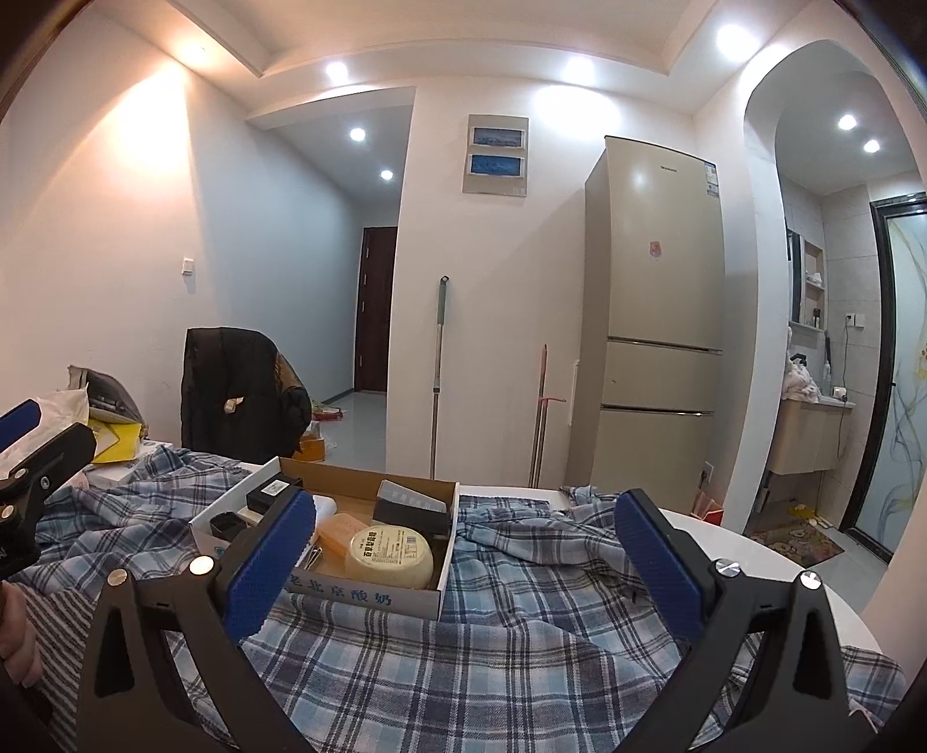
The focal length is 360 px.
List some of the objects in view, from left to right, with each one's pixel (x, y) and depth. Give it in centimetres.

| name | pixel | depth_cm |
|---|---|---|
| black jacket | [241, 399] | 131.0 |
| cardboard box | [311, 449] | 221.0 |
| orange soap bar | [335, 533] | 31.4 |
| cardboard box | [354, 492] | 40.7 |
| brown wooden door | [377, 264] | 426.3 |
| beige refrigerator | [644, 396] | 119.9 |

